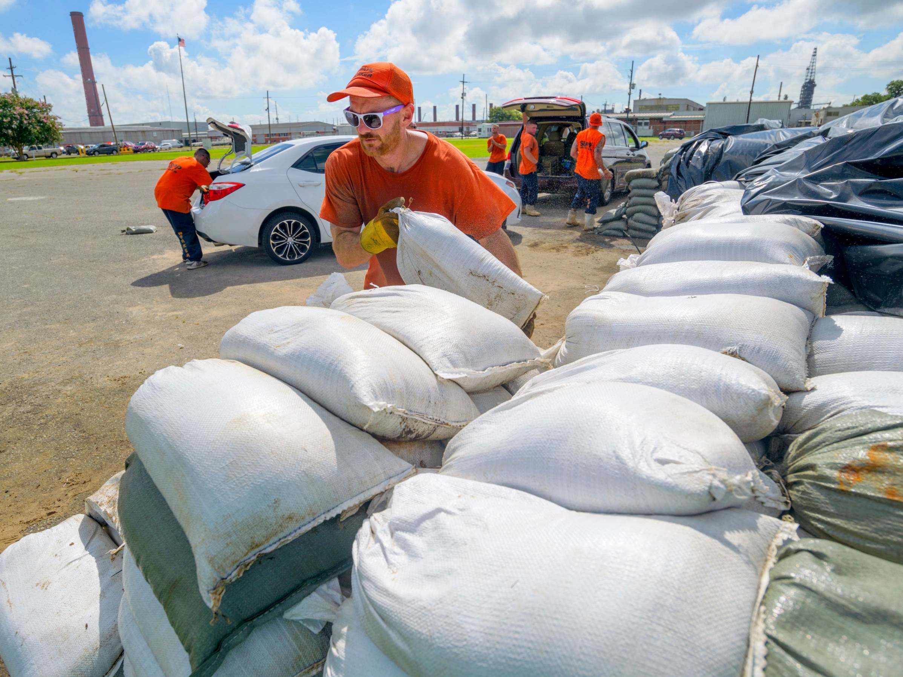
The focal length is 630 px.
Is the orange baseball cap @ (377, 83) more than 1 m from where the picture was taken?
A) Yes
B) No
A) Yes
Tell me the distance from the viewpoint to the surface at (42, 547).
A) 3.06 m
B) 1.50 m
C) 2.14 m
B) 1.50 m
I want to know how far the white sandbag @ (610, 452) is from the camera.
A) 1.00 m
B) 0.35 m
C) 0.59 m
A) 1.00 m
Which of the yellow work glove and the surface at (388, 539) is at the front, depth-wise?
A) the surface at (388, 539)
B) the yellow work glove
A) the surface at (388, 539)
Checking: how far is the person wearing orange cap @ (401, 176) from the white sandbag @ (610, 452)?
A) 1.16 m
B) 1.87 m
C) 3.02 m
A) 1.16 m
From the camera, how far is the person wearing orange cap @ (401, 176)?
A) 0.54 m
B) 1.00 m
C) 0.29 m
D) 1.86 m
D) 1.86 m
